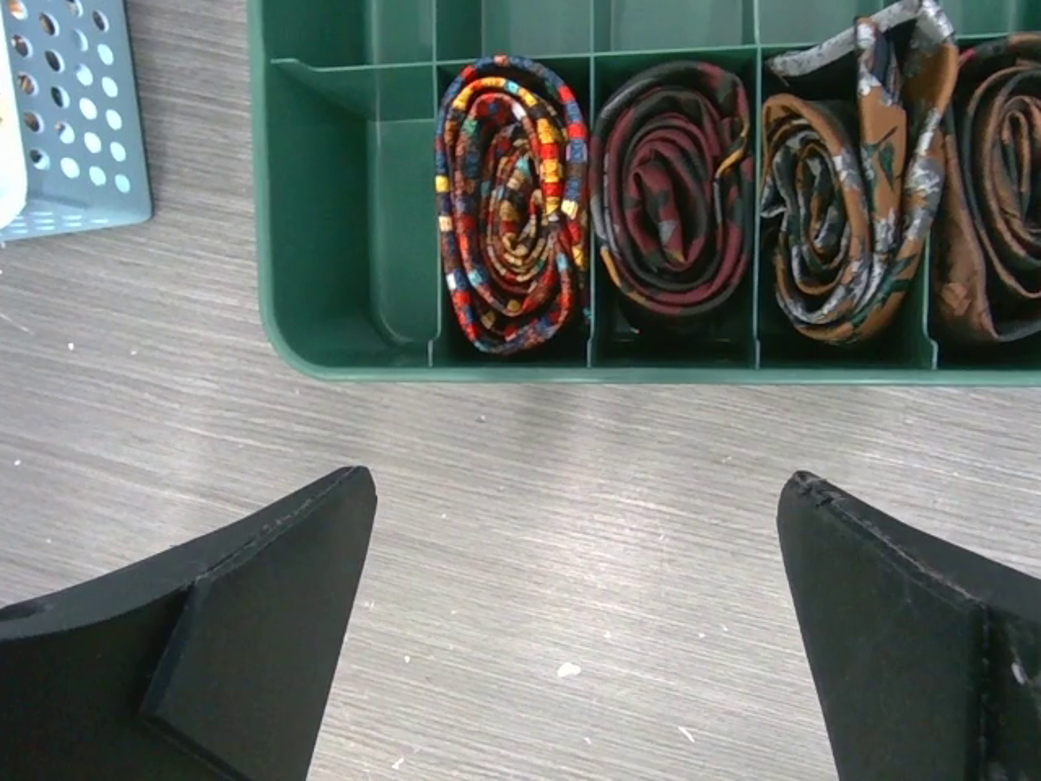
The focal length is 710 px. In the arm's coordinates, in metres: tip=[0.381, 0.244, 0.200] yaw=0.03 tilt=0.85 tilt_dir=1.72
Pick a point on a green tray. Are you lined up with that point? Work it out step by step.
Green tray: at (685, 363)
Going straight down, the gripper lands at: (627, 424)
Offset right in the image ≈ 0.026 m
Offset up in the image ≈ 0.026 m
Image right, in the arm's axes = (cos(yaw), sin(yaw)) = (cos(0.03), sin(0.03)) = (1.000, 0.030)
Image up, in the arm's axes = (-sin(yaw), cos(yaw)) = (-0.030, 1.000)
Move = offset right × image right + offset up × image up = 0.026 × (1.000, 0.030) + 0.026 × (-0.030, 1.000) = (0.025, 0.027) m
Target = tip + move = (0.381, 0.244) + (0.025, 0.027) = (0.406, 0.271) m
Length of the move = √(0.025² + 0.027²) = 0.037 m
Lined up (within 0.02 m)? 0.037 ≥ 0.02, so no
